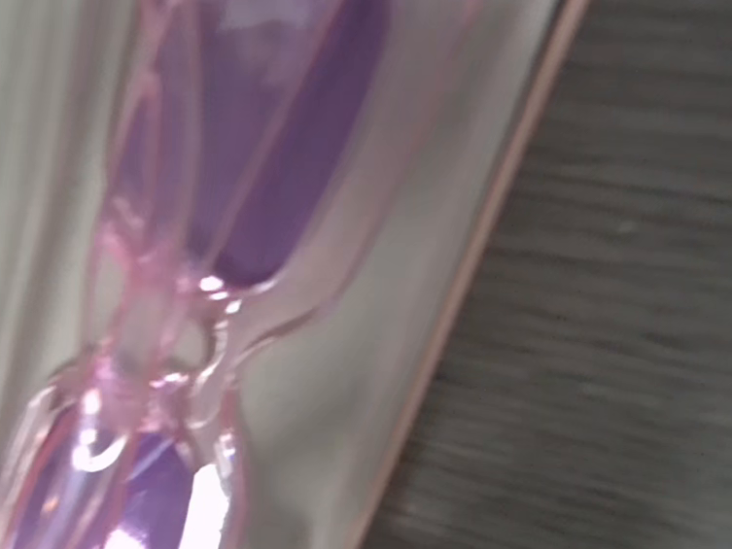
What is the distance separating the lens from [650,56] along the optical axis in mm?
84

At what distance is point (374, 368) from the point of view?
9.9 cm

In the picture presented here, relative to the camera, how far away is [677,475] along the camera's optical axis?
9.5cm

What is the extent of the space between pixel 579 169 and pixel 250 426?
2.34 inches

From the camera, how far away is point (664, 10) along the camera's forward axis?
8.3 cm

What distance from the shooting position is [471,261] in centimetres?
9.4

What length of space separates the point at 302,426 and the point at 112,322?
0.111 ft

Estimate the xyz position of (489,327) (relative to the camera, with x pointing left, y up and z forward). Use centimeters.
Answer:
(-1.7, -0.7, 9.6)

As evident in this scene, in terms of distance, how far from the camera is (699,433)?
0.093 metres

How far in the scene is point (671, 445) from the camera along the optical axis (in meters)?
0.094

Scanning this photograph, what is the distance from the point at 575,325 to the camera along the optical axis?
9.3 cm

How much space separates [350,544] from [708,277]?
63mm

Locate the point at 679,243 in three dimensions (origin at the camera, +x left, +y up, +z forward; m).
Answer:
(-0.039, 0.004, 0.088)

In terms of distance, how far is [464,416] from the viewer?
9.9cm

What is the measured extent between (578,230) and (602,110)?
0.57 inches

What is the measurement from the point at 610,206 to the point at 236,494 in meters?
0.069

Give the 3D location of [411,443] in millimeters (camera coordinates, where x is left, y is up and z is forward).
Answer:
(-6, -24, 101)

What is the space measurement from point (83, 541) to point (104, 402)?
0.94 inches
